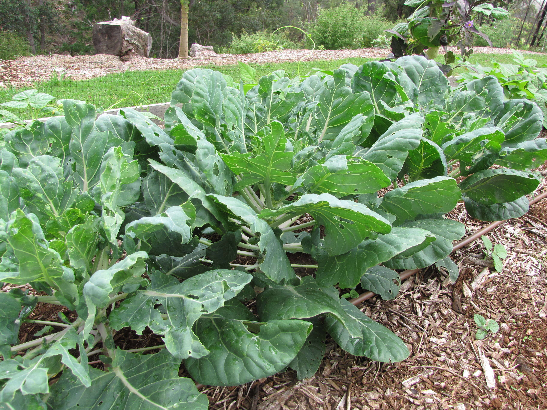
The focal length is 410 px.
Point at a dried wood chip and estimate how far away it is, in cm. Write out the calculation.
Position in the image: (487, 370)
Edge pixels: (479, 347), (494, 388)
Size in the image = √((494 − 479)² + (388 − 347)²) = 44 px
True size ≈ 10.2 cm
Depth = focal length × true size ÷ size in the image = 410 × 10.2 ÷ 44 = 95.0 cm
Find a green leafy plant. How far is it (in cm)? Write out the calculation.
Position in the image: (495, 252)
Edge pixels: (483, 235), (502, 269)
Size in the image = √((502 − 483)² + (269 − 235)²) = 39 px
True size ≈ 11.1 cm
Depth = focal length × true size ÷ size in the image = 410 × 11.1 ÷ 39 = 116.7 cm
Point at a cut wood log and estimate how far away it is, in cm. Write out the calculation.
Position in the image: (121, 39)
Edge pixels: (93, 33), (151, 44)
Size in the image = √((151 − 93)² + (44 − 33)²) = 59 px
True size ≈ 56.6 cm
Depth = focal length × true size ÷ size in the image = 410 × 56.6 ÷ 59 = 393.3 cm
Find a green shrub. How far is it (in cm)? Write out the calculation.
Position in the image: (259, 43)
Edge pixels: (219, 47), (303, 43)
Size in the image = √((303 − 219)² + (47 − 43)²) = 84 px
True size ≈ 102.0 cm
Depth = focal length × true size ÷ size in the image = 410 × 102.0 ÷ 84 = 497.9 cm
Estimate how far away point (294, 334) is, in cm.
80.5
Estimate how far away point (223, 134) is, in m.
0.963
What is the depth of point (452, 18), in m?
1.593
